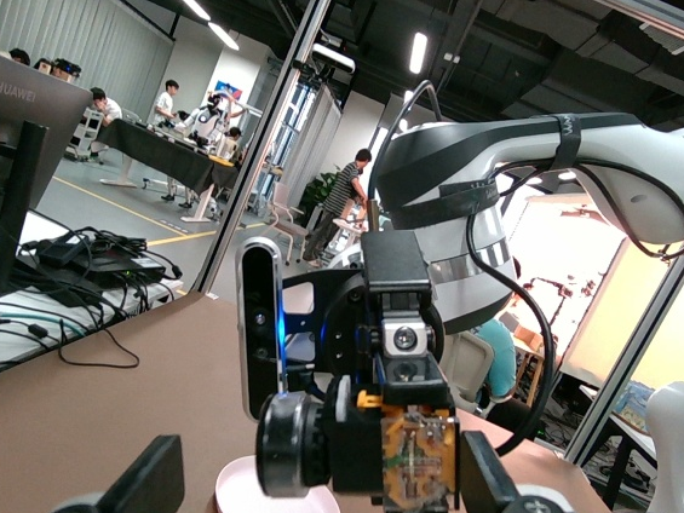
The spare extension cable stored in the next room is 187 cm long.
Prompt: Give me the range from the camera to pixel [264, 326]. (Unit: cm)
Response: 22.9 cm.

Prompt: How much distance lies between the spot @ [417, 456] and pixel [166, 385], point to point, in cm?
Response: 79.3 cm.

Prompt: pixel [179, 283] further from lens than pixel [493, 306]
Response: Yep.

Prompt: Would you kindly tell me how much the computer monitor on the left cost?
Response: I can't tell from the photo

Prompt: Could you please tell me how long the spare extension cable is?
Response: 187 cm

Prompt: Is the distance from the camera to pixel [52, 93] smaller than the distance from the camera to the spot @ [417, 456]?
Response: Nope.

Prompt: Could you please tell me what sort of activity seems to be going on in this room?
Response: Robotics work or testing

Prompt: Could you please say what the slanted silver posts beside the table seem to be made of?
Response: Metal, probably aluminium

